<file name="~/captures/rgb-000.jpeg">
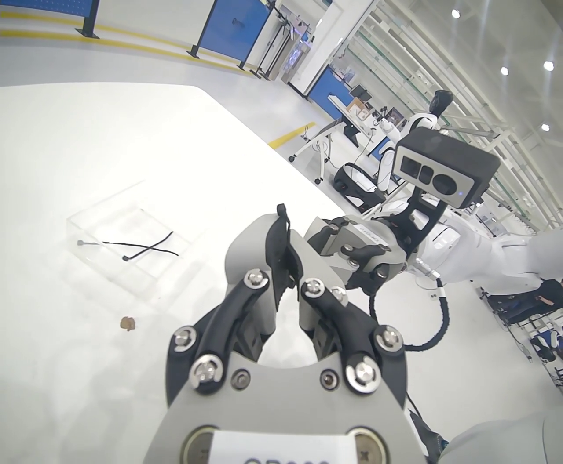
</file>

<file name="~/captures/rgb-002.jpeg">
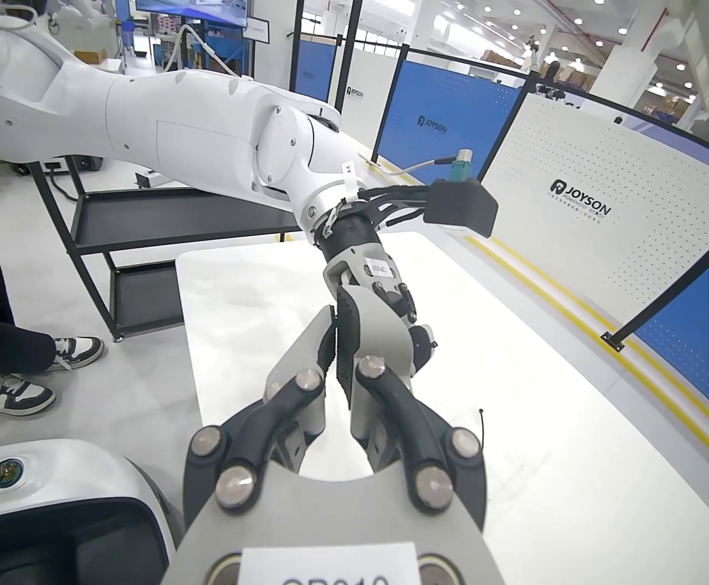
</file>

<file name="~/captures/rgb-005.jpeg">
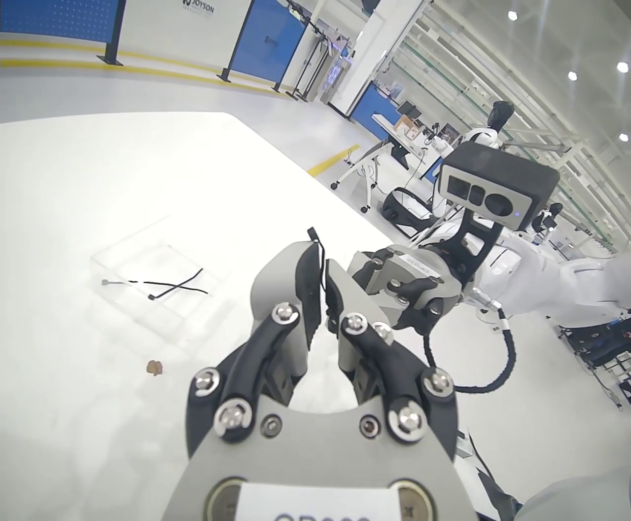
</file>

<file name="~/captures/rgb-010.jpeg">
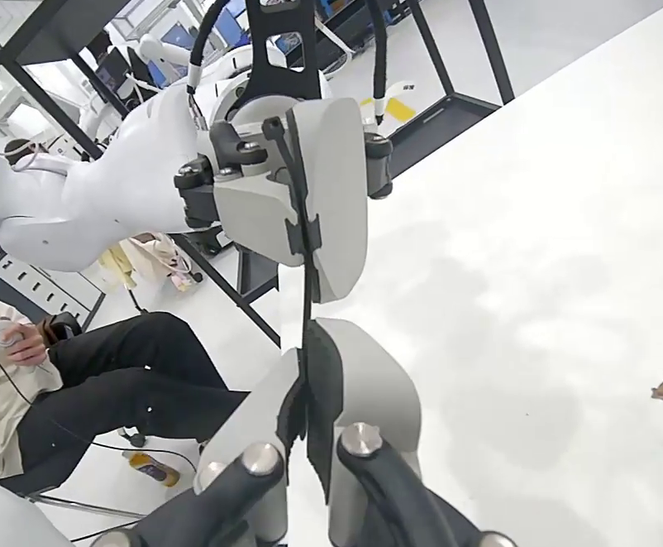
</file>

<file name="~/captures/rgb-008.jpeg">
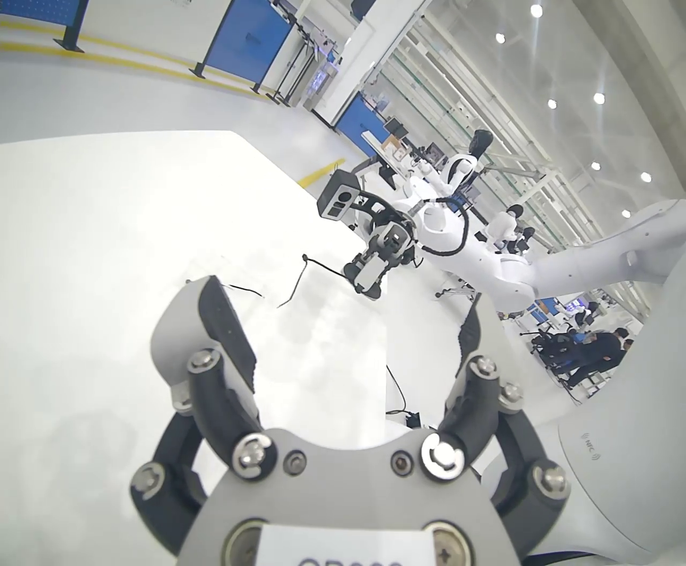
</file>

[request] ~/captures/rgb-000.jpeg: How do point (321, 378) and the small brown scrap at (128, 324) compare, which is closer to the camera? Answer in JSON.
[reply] {"result": "point (321, 378)"}
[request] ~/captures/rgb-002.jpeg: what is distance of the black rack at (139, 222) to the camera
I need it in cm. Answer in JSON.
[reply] {"result_cm": 76.5}
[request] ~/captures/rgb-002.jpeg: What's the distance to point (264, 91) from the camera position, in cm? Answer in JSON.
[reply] {"result_cm": 23.5}
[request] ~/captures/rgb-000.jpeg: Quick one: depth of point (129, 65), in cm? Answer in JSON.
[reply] {"result_cm": 175.7}
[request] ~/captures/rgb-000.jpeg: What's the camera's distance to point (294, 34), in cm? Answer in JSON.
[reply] {"result_cm": 414.8}
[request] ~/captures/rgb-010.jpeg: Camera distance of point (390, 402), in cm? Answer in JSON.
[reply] {"result_cm": 8.2}
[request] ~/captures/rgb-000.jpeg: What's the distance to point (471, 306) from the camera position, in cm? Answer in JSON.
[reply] {"result_cm": 306.1}
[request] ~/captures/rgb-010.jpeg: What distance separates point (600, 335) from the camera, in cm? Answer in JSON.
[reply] {"result_cm": 23.8}
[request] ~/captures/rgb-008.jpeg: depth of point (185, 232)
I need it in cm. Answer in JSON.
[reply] {"result_cm": 35.9}
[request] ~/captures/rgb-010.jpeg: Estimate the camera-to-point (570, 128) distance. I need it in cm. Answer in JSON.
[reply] {"result_cm": 39.4}
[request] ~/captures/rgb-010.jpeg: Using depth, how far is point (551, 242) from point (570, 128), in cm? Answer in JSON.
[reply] {"result_cm": 15.2}
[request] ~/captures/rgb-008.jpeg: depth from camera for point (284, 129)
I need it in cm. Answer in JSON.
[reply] {"result_cm": 363.1}
